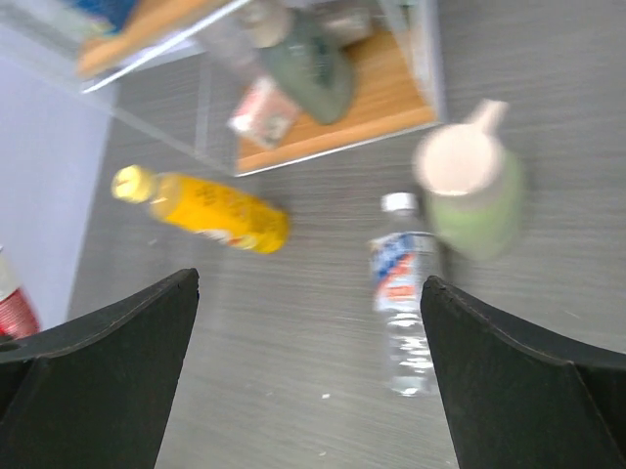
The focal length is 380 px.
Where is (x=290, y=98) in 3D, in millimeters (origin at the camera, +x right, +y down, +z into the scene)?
(-27, -158, 445)

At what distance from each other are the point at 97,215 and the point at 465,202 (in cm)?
72.6

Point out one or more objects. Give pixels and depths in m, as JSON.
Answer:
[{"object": "floor", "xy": [308, 372], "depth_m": 0.456}]

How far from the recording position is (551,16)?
39.6 cm

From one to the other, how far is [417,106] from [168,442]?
0.56m

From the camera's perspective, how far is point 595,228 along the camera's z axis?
0.34 m

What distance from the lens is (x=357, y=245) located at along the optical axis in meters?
0.46

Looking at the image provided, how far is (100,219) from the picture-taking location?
29.22 inches

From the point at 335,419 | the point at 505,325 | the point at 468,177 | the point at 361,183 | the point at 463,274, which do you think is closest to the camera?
the point at 505,325

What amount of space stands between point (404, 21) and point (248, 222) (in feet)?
0.98

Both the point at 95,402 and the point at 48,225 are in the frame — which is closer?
the point at 95,402

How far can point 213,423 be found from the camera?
51.1 cm

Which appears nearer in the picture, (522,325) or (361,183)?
(522,325)

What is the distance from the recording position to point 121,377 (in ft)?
0.30

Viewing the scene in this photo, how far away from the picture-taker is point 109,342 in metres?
0.09

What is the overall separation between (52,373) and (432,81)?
44.0 centimetres

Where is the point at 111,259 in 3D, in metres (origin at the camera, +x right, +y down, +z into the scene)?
(-0.370, 0.046, 0.696)

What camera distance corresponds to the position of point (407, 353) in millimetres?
340
